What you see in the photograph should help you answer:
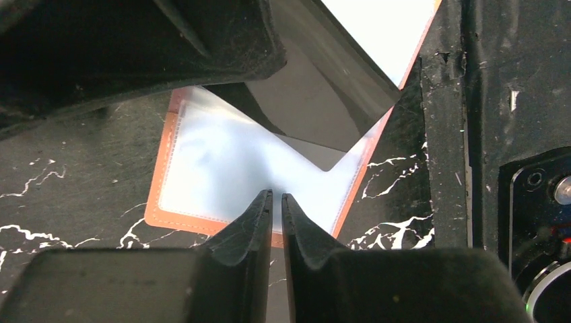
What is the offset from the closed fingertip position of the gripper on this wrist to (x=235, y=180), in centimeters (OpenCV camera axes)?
(-2.1, -0.9, 0.1)

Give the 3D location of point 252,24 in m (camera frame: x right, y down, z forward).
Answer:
(-0.008, -0.042, 0.087)

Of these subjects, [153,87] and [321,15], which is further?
[321,15]

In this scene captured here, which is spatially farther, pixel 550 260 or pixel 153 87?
pixel 550 260

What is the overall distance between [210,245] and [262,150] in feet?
0.239

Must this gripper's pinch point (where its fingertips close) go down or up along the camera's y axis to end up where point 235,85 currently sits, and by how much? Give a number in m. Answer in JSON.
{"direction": "up", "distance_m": 0.052}

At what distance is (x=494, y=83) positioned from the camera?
0.514 ft

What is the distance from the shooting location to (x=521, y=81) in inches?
6.19

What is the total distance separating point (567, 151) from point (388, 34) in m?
0.139

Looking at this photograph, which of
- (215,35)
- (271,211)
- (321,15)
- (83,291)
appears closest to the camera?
(83,291)

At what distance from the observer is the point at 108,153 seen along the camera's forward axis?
14.1cm

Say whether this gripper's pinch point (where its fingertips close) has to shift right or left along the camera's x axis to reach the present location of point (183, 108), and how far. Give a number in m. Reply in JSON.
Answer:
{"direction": "left", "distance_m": 0.043}

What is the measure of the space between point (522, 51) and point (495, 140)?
49 millimetres

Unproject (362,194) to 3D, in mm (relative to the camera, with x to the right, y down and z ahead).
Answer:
(47, 17, 165)

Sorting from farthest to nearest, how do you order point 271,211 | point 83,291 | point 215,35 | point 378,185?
point 378,185 → point 271,211 → point 215,35 → point 83,291

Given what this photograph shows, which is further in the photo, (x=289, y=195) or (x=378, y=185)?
(x=378, y=185)

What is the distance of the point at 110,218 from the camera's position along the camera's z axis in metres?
0.152

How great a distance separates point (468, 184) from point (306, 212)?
0.104 meters

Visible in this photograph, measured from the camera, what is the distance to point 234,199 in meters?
0.154

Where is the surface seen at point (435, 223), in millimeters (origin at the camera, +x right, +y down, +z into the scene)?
(96, 37, 178)

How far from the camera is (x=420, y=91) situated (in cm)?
14.9

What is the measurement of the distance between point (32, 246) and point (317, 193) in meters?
0.154

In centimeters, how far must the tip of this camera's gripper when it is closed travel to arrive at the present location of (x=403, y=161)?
7.4

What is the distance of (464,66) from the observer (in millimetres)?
155

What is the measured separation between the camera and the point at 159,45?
0.076 m

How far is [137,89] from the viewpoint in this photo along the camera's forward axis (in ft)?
0.265

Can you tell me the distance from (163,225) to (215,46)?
107mm
